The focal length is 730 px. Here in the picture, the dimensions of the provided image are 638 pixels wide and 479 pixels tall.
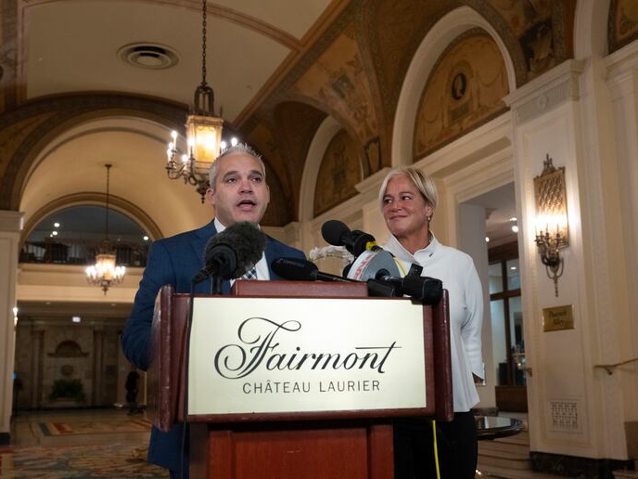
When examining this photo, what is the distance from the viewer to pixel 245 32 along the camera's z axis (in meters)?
10.1

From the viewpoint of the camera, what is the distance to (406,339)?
1.34m

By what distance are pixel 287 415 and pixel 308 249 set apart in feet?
41.2

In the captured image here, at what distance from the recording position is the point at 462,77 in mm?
9031

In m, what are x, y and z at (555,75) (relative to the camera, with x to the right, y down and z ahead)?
(2.24, -1.55, 6.95)

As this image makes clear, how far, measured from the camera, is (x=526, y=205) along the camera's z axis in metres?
7.29

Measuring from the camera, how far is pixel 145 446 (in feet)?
33.9

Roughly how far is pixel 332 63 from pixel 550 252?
4740 millimetres

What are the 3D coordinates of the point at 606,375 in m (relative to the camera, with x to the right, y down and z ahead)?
(2.48, 1.18, 6.35)

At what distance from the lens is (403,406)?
132 centimetres

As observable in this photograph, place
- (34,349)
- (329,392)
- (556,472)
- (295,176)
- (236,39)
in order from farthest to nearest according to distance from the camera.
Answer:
(34,349)
(295,176)
(236,39)
(556,472)
(329,392)

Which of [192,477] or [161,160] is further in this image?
[161,160]

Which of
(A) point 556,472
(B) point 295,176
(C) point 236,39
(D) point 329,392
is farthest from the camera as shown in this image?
(B) point 295,176

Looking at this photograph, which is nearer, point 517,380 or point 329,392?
point 329,392

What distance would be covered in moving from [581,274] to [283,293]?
19.0 ft

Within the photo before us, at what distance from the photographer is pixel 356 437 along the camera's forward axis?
1.31m

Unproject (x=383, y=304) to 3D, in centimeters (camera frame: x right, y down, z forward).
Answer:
(12, 12, 133)

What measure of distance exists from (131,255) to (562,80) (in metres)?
22.3

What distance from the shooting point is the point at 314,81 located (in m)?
10.8

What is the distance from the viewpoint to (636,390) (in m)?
6.30

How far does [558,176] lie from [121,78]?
7852 millimetres

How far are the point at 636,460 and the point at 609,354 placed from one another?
0.90 meters

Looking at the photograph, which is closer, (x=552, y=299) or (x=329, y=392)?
(x=329, y=392)
